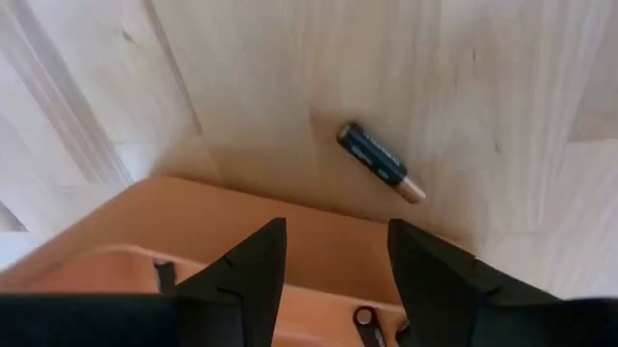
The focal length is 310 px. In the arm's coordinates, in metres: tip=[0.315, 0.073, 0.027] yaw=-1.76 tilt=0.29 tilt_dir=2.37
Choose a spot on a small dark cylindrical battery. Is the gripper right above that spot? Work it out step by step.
Small dark cylindrical battery: at (354, 139)
Going straight down, the gripper lands at: (346, 176)
Offset right in the picture ≈ 0.002 m
Offset up in the picture ≈ 0.022 m
Picture right, in the arm's axes = (cos(yaw), sin(yaw)) = (cos(-1.76), sin(-1.76)) = (-0.188, -0.982)
Picture up, in the arm's axes = (-sin(yaw), cos(yaw)) = (0.982, -0.188)
Move = offset right · picture right + offset up · picture up = 0.002 · (-0.188, -0.982) + 0.022 · (0.982, -0.188) = (0.021, -0.006) m
Goal = tip + move = (0.315, 0.073) + (0.021, -0.006) = (0.336, 0.067) m
Length of the move = √(0.021² + (-0.006)²) = 0.022 m
Lined up (within 0.02 m)? 0.022 ≥ 0.02, so no
